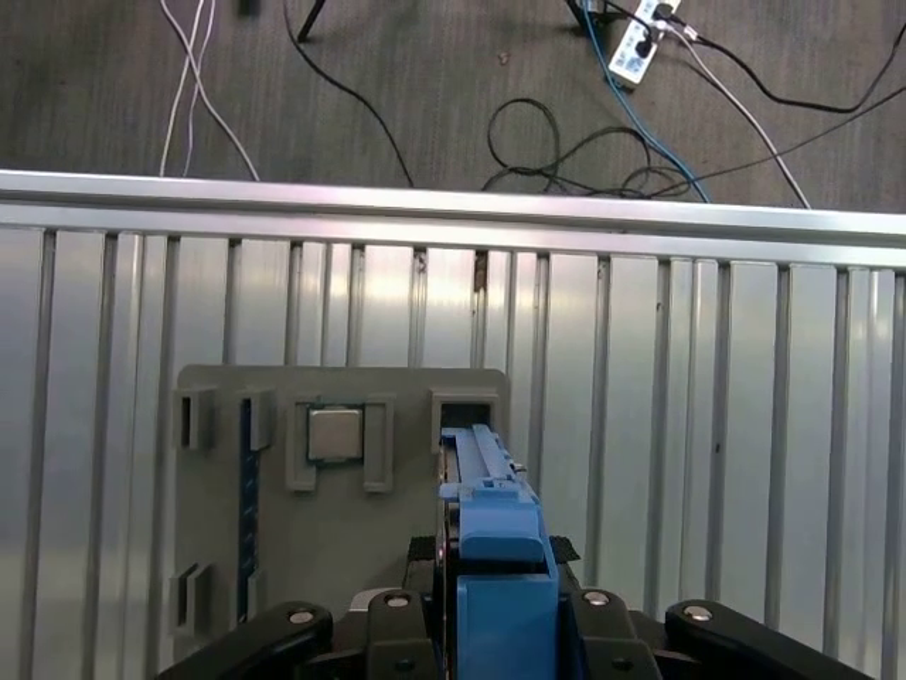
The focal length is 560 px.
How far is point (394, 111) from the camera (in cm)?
121.8
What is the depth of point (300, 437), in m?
0.343
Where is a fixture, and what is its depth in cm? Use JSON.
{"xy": [339, 565], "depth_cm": 35.0}
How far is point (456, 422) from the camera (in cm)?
32.8
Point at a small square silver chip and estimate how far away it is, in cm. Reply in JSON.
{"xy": [336, 432], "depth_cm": 34.3}
